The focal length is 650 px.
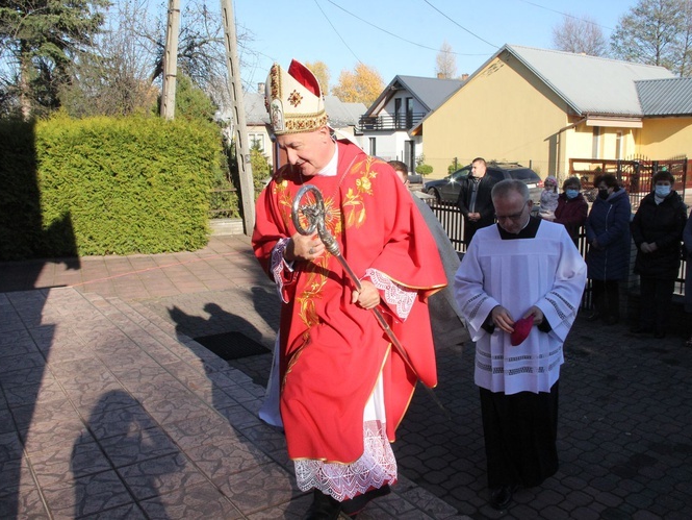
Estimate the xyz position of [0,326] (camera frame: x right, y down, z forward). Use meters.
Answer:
(-3.76, 0.73, 7.10)

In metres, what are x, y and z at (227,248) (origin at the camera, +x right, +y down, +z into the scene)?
(-2.56, -0.25, 14.01)

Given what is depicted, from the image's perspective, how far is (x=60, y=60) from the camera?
2105 centimetres

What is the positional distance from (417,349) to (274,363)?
1028 mm

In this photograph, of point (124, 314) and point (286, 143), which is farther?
point (124, 314)

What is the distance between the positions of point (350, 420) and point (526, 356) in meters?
1.15

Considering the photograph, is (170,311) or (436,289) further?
(170,311)

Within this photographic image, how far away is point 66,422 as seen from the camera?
458 centimetres

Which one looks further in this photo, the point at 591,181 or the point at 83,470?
the point at 591,181

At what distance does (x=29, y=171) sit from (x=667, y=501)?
11.8 meters

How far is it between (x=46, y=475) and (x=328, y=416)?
6.30ft

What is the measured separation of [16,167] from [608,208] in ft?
33.6

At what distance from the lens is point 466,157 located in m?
34.2

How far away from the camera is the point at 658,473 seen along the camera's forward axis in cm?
412

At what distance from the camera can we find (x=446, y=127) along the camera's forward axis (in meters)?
34.5

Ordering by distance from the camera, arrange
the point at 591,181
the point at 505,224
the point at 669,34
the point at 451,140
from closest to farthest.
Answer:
the point at 505,224 < the point at 591,181 < the point at 451,140 < the point at 669,34

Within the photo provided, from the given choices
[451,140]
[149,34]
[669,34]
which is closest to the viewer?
[149,34]

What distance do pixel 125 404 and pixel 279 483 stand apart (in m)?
1.73

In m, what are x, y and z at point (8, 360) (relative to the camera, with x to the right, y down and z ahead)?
(-3.08, 0.91, 5.95)

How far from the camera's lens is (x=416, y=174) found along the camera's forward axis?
36997 millimetres

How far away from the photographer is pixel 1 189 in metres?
12.0

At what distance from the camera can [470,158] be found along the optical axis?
1346 inches

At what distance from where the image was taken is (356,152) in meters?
3.47
